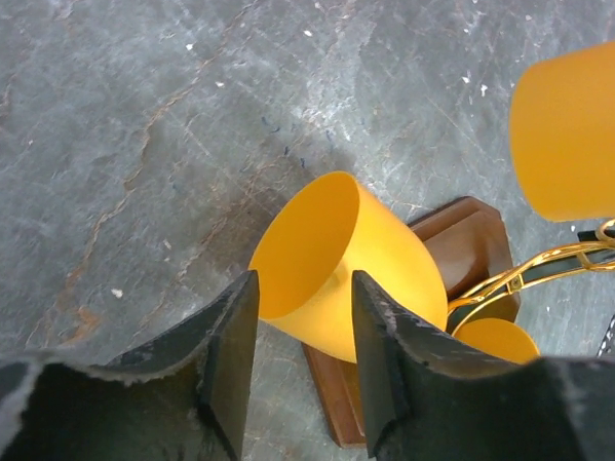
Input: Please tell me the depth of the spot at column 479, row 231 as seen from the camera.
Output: 12.9 inches
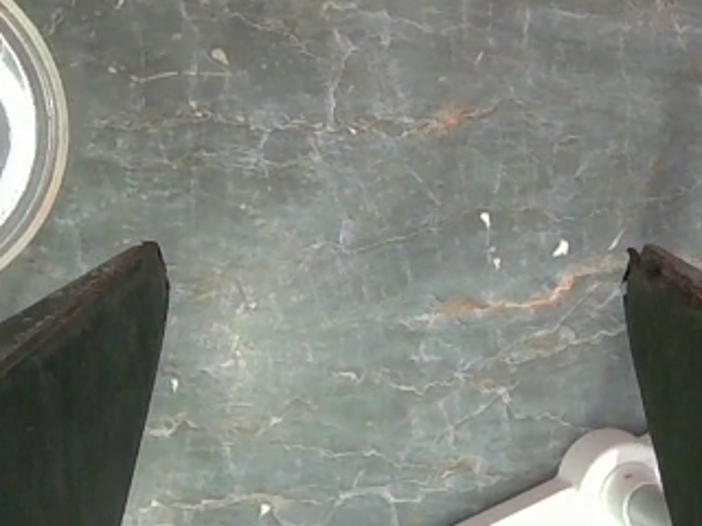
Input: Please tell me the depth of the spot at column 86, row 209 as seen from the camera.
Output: 16.3 inches
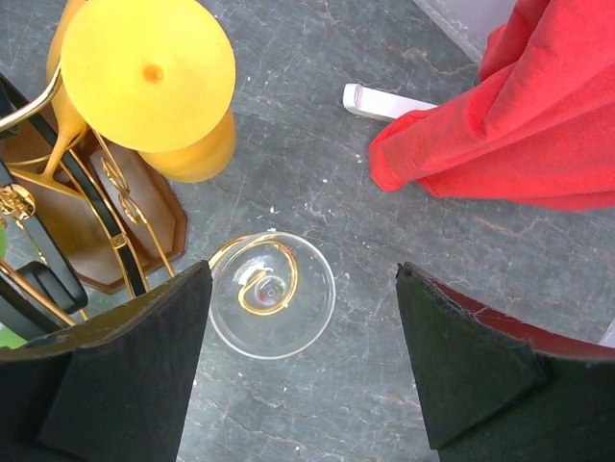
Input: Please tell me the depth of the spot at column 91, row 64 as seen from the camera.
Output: 6.6 inches
